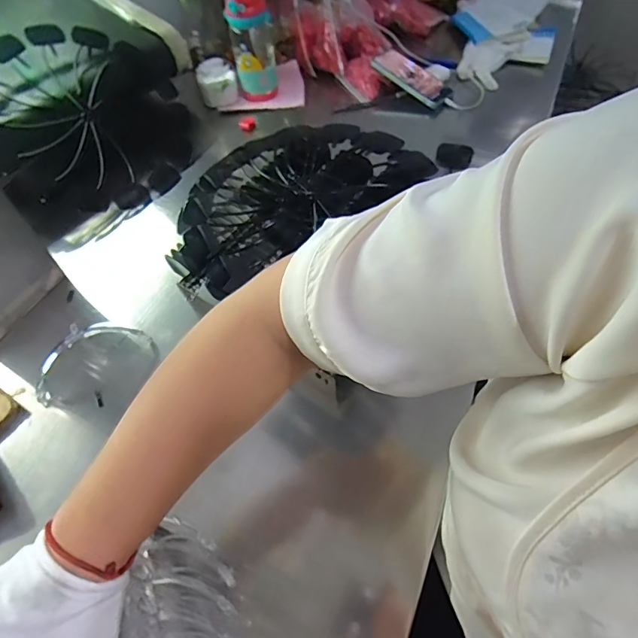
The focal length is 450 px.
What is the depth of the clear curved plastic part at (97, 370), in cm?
57.1
